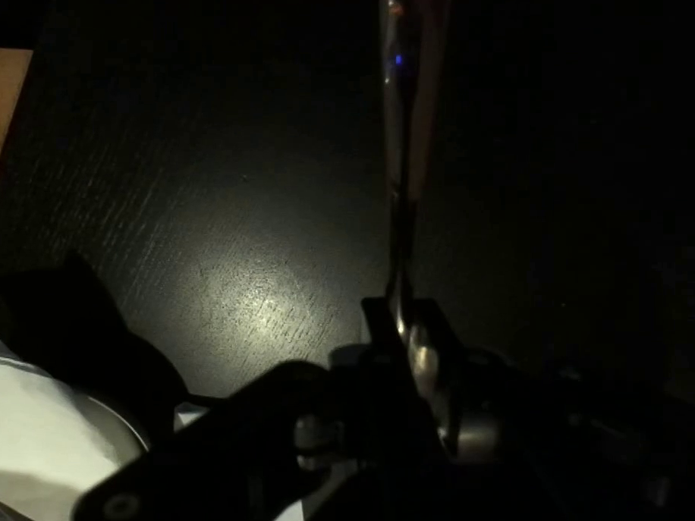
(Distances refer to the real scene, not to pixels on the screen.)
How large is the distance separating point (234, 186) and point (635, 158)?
284mm

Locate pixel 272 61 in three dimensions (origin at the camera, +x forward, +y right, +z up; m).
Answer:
(0.395, -0.054, 0.141)

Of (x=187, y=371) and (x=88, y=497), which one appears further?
(x=187, y=371)

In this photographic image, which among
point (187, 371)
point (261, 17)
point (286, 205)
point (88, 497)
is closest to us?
point (88, 497)

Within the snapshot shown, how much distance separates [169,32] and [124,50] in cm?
3.8

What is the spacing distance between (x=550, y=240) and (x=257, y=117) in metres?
0.23

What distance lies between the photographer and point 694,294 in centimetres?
42.9

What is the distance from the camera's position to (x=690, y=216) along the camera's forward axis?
0.41 m

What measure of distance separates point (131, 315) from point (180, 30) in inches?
9.23

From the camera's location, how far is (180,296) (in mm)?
457

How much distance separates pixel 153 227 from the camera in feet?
1.44

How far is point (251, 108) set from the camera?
15.98 inches

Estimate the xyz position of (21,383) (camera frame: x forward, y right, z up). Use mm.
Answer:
(385, -236, -89)

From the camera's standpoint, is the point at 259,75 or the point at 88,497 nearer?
the point at 88,497

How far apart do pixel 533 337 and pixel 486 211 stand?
110 mm

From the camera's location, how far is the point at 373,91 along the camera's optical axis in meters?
0.40

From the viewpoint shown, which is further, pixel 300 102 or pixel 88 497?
pixel 300 102

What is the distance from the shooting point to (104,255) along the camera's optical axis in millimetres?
451

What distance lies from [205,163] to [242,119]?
4.5 centimetres

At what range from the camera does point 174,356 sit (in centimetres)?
47.5

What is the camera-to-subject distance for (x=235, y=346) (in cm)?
46.8

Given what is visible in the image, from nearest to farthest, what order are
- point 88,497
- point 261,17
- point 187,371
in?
point 88,497 → point 261,17 → point 187,371

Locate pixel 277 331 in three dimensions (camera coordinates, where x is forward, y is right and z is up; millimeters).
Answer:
(461, -59, -60)
